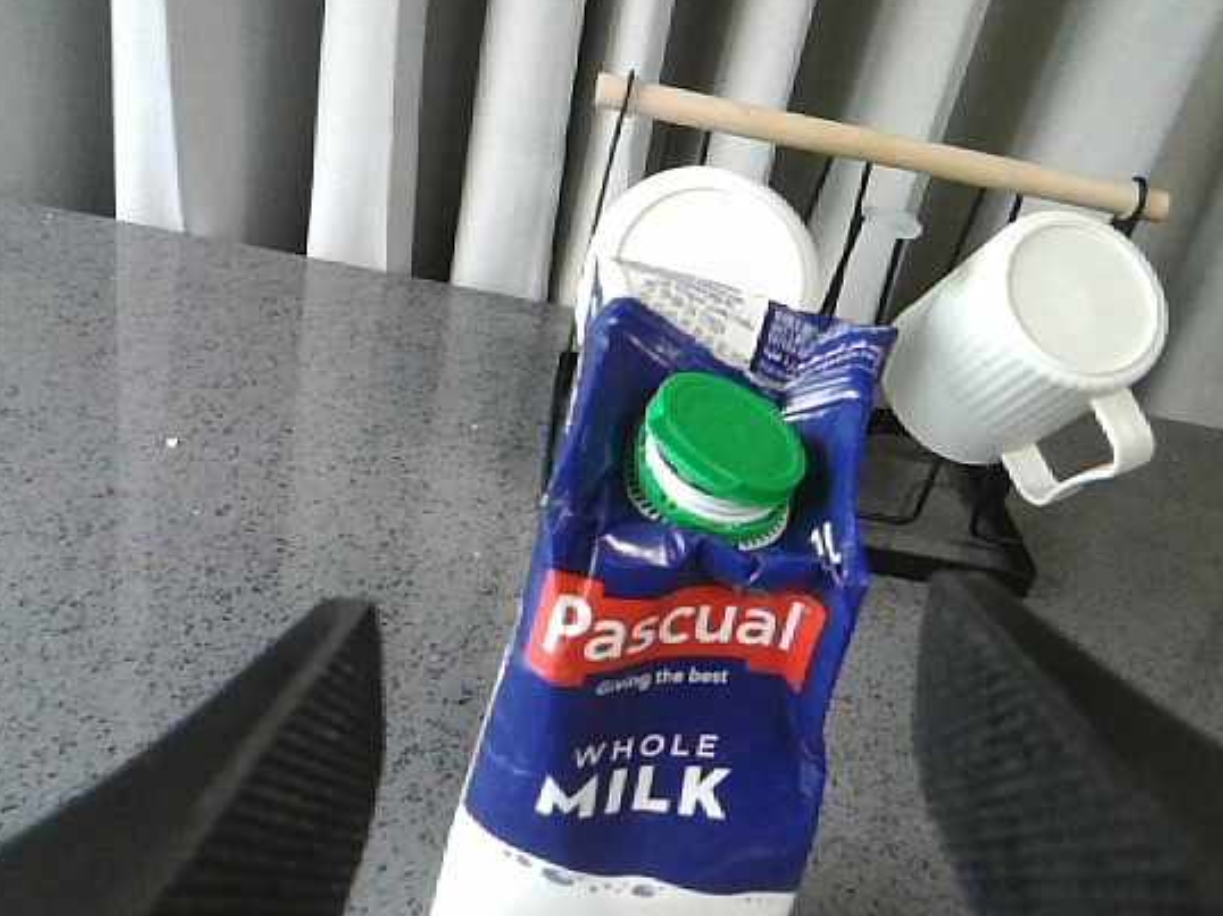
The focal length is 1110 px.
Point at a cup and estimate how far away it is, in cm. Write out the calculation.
Location: (1044, 328)
Edges: (942, 455), (1156, 278)
Span in the image = √((1156 − 942)² + (455 − 278)²) = 278 px
Real span ≈ 11.3 cm
Depth = focal length × real span ÷ span in the image = 1110 × 11.3 ÷ 278 = 45.1 cm
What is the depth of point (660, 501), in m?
0.19
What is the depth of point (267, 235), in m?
0.67
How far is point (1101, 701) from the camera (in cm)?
8.6
